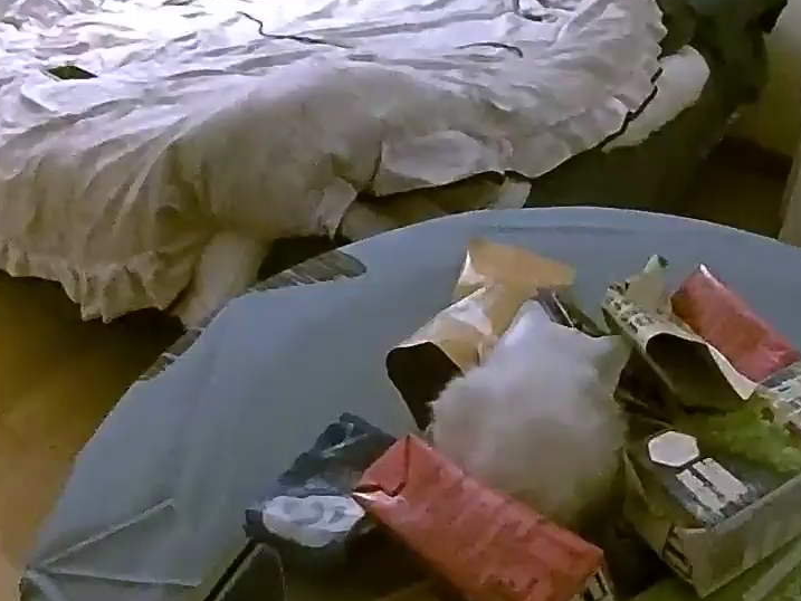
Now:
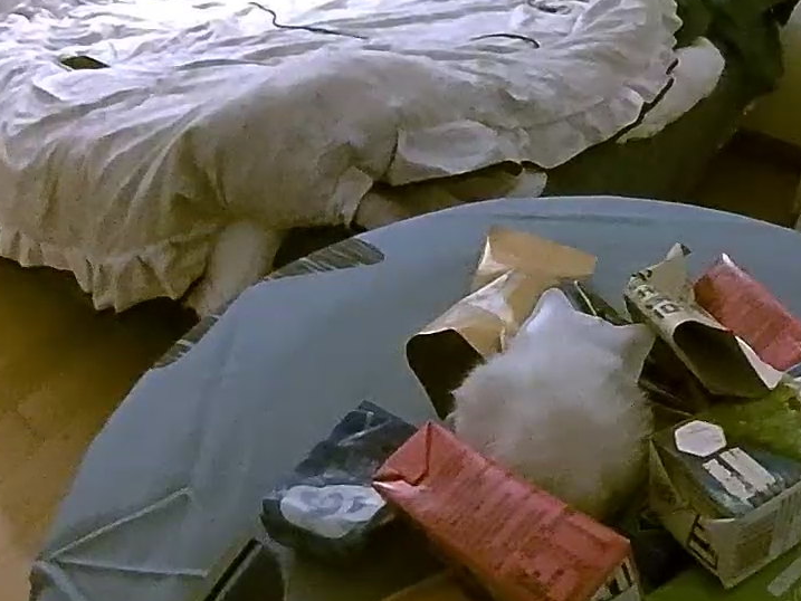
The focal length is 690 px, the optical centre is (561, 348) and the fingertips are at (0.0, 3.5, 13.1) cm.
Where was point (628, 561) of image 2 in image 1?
[602, 570]
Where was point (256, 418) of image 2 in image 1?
[239, 430]
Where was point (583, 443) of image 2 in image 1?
[559, 454]
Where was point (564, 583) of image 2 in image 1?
[539, 592]
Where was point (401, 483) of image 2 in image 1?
[380, 494]
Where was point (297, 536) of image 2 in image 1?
[281, 545]
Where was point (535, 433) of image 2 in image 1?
[511, 445]
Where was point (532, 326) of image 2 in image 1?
[510, 339]
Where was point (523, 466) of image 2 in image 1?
[499, 477]
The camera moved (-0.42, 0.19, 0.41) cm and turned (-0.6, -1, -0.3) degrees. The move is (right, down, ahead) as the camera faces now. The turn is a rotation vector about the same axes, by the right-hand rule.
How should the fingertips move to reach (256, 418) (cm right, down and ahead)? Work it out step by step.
Same point in image 1: (239, 430)
Lens distortion: too large to triangulate
Depth ≈ 28.0 cm
Right of the camera ≈ -13.3 cm
Down from the camera ≈ 3.1 cm
From the fingertips = (right, down, depth) - fingertips = (-13.3, 3.1, 28.0) - (0.0, 3.5, 13.1) = (-13.3, -0.4, 14.9) cm
Between the fingers? no
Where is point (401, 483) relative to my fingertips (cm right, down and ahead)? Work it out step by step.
Same point in image 1: (380, 494)
Lens distortion: small
With the camera's turn undone = (380, 494) rotated by (0.6, 1, 0.3) degrees = (392, 485)
Disparity in x = 392 - 401 = -9 px, too small to triangulate
Depth ≈ 21.6 cm
Right of the camera ≈ -5.2 cm
Down from the camera ≈ 4.4 cm
From the fingertips = (right, down, depth) - fingertips = (-5.2, 4.4, 21.6) - (0.0, 3.5, 13.1) = (-5.2, 0.9, 8.5) cm
Between the fingers? no
